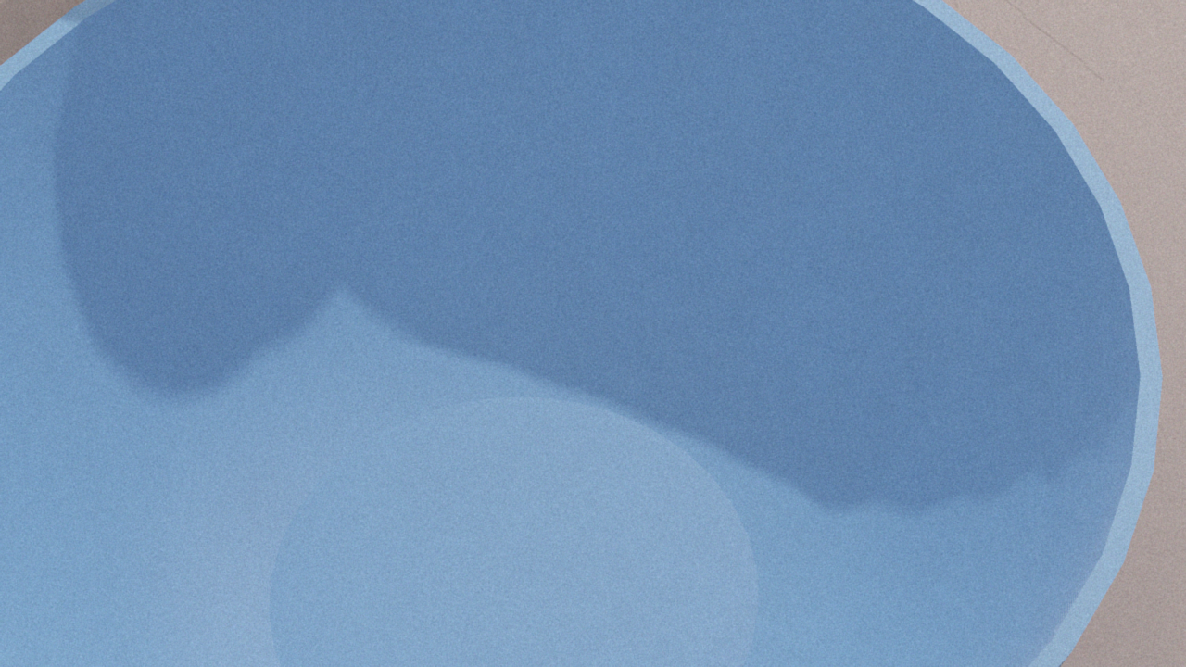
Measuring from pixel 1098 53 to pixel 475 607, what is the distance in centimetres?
15.7

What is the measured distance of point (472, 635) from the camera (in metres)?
0.53

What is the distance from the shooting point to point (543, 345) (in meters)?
0.56

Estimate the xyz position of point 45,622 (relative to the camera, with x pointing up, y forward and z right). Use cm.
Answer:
(-4.2, 50.6, -7.9)

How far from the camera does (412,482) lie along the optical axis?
54.7 cm

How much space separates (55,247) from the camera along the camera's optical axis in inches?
20.88

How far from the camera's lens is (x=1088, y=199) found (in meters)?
0.50

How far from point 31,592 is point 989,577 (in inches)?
5.45

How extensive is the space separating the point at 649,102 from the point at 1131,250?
0.09m

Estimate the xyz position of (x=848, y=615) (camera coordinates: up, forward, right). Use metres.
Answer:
(-0.042, 0.525, 0.038)

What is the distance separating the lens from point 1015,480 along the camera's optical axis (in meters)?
0.51

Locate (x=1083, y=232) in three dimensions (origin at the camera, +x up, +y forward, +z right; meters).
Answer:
(0.014, 0.503, 0.070)

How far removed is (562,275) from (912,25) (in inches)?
2.89

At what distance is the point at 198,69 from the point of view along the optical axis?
0.54 m

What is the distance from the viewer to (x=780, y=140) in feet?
1.80

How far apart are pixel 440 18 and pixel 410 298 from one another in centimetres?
4.5

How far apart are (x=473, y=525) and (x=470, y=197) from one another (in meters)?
0.06

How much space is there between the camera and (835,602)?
0.53m
